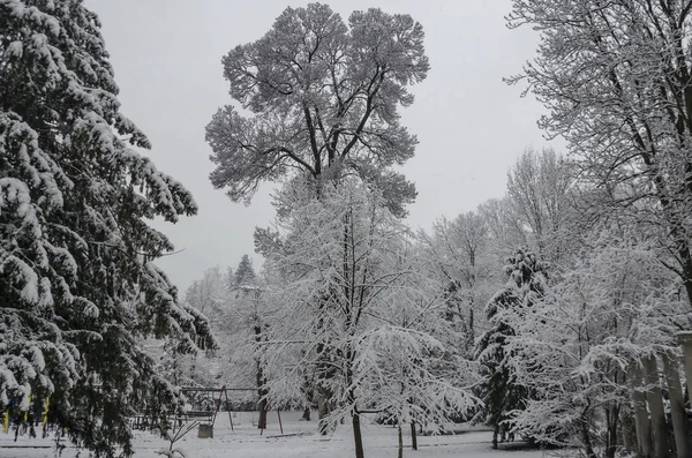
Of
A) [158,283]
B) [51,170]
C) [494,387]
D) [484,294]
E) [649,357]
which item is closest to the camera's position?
[51,170]

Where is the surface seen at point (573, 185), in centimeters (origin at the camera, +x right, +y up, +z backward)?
(442, 85, -1048)

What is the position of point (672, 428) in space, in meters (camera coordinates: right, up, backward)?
(8.09, -4.94, -13.36)

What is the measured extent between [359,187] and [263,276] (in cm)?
1211

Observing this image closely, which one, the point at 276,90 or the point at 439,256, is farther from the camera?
the point at 439,256

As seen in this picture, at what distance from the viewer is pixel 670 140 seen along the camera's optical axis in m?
8.87

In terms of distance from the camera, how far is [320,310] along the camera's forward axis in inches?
417

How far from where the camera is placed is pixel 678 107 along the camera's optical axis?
873 cm

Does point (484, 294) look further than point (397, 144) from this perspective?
Yes

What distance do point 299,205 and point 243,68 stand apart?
484 cm

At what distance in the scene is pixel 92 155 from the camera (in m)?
7.12

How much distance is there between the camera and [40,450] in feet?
42.9

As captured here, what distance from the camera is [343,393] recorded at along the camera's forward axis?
10.4 meters

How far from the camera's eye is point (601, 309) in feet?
35.2

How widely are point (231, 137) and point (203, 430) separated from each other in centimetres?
1005

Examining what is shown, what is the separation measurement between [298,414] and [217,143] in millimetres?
17116

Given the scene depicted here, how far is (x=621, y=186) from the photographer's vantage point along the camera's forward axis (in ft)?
38.1

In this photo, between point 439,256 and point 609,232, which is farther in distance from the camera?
point 439,256

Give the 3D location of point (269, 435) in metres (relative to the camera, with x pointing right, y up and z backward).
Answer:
(-2.79, -7.50, -19.61)

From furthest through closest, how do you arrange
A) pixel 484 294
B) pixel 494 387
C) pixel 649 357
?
1. pixel 484 294
2. pixel 494 387
3. pixel 649 357

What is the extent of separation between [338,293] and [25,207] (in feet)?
19.6

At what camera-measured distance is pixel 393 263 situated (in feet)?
37.7

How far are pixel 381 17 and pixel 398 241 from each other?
895 cm
